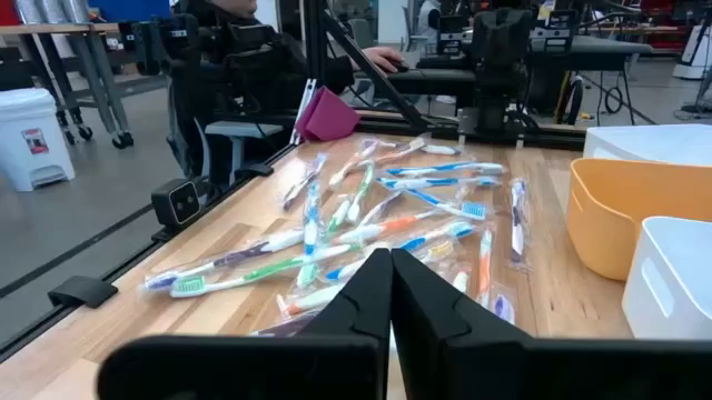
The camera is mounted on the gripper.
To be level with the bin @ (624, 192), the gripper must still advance 0.306 m.
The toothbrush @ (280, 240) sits 0.312 m from the gripper's fingertips.
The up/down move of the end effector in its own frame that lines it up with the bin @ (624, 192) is 0.083 m down.
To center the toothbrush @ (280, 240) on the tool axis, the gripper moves 0.095 m to the left and 0.127 m down.
